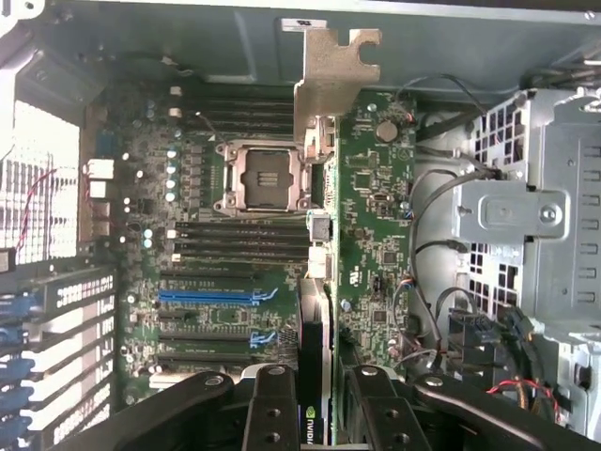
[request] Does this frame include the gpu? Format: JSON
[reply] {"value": true}
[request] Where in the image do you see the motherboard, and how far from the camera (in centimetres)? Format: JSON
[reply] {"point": [377, 206], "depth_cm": 36.2}
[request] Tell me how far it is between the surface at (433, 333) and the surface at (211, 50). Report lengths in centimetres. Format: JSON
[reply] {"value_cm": 32.7}
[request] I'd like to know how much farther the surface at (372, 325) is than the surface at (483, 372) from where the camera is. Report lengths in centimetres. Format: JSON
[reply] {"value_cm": 7.4}
